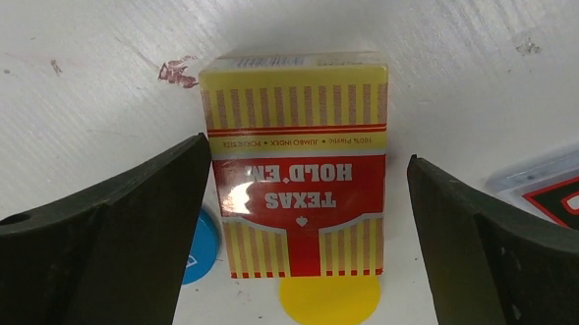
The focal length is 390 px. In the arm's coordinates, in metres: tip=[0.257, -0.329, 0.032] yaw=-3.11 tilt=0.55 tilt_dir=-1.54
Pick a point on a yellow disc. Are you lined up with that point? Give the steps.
Yellow disc: at (332, 302)
Where the gripper would land: (300, 167)
Gap right in the image: about 0.013 m
Gap up in the image: about -0.082 m
Image right, in the arm's axes = (cos(yaw), sin(yaw)) = (cos(-3.11), sin(-3.11)) = (-1.000, -0.032)
Image up, in the arm's axes = (-sin(yaw), cos(yaw)) = (0.032, -1.000)
Move = gap right * image right + gap up * image up = 0.013 * (-1.000, -0.032) + (-0.082) * (0.032, -1.000) = (-0.016, 0.082) m
Goal = tip + move = (0.257, -0.329) + (-0.016, 0.082) = (0.241, -0.247) m
Distance to move = sqrt((-0.016)^2 + 0.082^2) = 0.084 m
Lined up (within 0.02 m)? 0.084 >= 0.02, so no
